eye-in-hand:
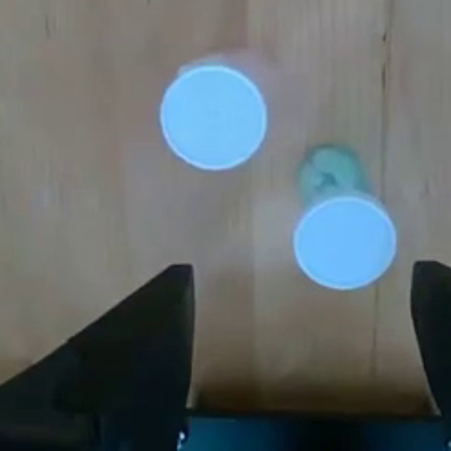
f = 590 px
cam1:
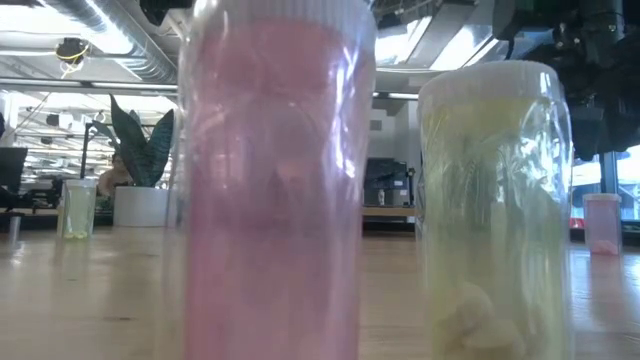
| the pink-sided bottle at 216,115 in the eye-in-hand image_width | 3 cm |
